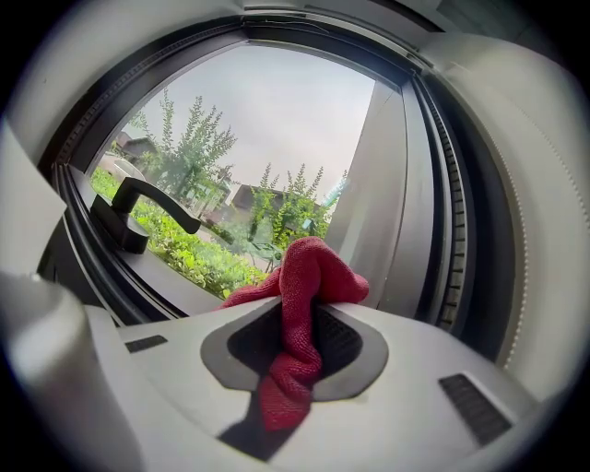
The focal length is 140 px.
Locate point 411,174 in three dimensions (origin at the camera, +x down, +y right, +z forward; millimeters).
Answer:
(-89, 174, 170)

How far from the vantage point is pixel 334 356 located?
0.068m

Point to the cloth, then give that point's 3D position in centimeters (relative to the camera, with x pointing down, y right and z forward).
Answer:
(309,277), at (3.2, 0.7, 9.3)

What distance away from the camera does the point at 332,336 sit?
7.2cm

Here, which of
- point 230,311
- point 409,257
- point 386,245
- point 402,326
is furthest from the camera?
point 386,245

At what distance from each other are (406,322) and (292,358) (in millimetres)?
75

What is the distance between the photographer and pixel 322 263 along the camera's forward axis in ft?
0.321

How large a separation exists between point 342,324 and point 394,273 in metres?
0.118

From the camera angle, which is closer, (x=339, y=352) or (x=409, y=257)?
(x=339, y=352)

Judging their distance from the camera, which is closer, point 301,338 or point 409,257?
point 301,338

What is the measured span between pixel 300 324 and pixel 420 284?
0.117m

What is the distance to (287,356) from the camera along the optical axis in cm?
7.8

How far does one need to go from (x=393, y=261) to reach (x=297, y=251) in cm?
13.3

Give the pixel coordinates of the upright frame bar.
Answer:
(442,231)

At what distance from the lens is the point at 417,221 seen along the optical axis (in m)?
0.137

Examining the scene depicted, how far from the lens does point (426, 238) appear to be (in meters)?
0.116

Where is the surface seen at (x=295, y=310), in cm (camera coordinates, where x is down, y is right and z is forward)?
(5.2, -0.2, 8.5)

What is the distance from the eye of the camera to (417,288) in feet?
0.341

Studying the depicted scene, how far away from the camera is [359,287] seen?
0.328ft
